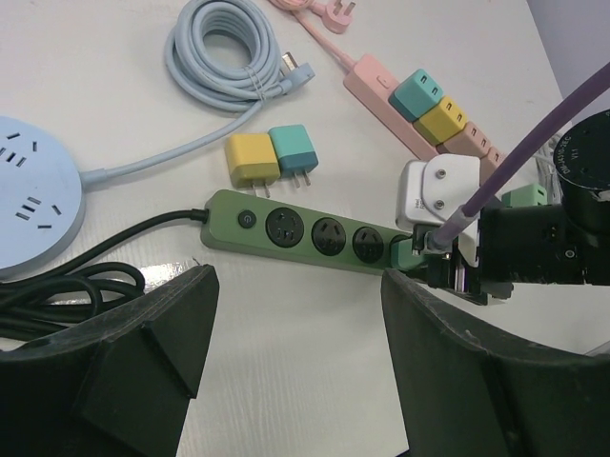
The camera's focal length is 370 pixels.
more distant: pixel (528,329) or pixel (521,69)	pixel (521,69)
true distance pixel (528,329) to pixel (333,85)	41.0 cm
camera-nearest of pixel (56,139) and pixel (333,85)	pixel (56,139)
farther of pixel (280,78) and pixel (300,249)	pixel (280,78)
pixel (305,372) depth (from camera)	33.6 cm
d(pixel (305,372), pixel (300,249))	11.1 cm
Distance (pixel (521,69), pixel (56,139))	73.8 cm
